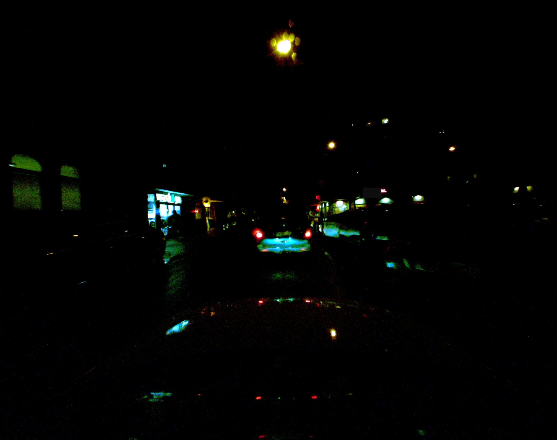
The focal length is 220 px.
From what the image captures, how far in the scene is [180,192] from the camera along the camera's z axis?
47.9ft

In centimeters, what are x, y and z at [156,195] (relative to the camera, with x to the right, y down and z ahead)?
(-724, -141, 1316)

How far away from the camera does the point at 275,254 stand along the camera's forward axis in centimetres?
705

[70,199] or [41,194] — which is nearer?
[41,194]

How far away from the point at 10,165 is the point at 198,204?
13.6m

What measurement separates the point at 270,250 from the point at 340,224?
3709mm

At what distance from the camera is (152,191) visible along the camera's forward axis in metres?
13.1

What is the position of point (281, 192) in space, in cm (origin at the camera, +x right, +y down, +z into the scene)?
(11, -87, 695)

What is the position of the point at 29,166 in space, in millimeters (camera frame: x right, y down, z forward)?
(-9731, -2082, 8744)

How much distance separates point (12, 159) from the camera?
22.0 ft

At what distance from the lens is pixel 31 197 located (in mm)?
7463

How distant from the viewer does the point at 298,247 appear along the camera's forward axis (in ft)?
22.8

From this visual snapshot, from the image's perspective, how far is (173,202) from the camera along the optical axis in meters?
15.9

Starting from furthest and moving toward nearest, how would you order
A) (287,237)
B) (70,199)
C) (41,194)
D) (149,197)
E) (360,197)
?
(360,197)
(149,197)
(70,199)
(41,194)
(287,237)

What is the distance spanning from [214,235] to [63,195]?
9.66 m

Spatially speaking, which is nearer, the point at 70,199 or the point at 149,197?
the point at 70,199

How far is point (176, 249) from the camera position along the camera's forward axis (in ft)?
33.0

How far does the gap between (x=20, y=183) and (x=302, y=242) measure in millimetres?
9259

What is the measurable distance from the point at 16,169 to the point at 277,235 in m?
8.46

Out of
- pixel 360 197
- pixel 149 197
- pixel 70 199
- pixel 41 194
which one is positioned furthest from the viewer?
pixel 360 197

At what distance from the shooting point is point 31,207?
7520 millimetres

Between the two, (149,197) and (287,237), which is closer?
(287,237)

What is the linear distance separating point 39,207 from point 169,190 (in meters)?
5.94
